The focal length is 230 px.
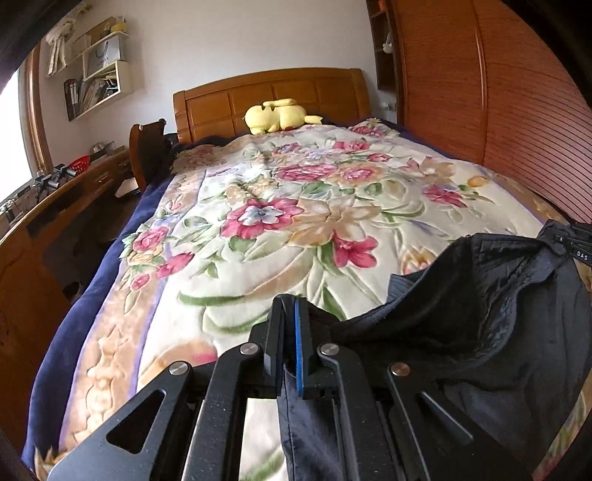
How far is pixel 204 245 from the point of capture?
19.05 inches

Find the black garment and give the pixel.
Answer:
[481,315]

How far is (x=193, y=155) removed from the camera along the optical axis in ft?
3.726

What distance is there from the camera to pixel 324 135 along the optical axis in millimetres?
1143

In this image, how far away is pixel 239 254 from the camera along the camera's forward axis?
43.4 centimetres

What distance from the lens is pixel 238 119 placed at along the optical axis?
1.347 metres

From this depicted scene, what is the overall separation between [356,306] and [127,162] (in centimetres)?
173.3

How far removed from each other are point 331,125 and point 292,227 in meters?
1.096

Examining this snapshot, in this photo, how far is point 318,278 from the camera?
35.8cm

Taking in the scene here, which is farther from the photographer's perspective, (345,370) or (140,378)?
(140,378)

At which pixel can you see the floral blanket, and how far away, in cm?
(259,241), 45.9 cm

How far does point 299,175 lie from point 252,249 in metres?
0.419

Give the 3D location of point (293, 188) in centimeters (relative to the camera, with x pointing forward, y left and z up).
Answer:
(65.7, -0.9, 18.0)

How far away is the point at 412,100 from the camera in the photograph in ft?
3.531

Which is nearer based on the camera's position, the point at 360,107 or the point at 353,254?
the point at 353,254

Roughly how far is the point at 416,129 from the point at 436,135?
0.622ft

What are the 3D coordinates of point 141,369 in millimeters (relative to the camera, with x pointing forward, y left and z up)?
(246, 215, -173)

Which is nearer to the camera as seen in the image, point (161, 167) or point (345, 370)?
point (345, 370)

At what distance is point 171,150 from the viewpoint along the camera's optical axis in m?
1.171
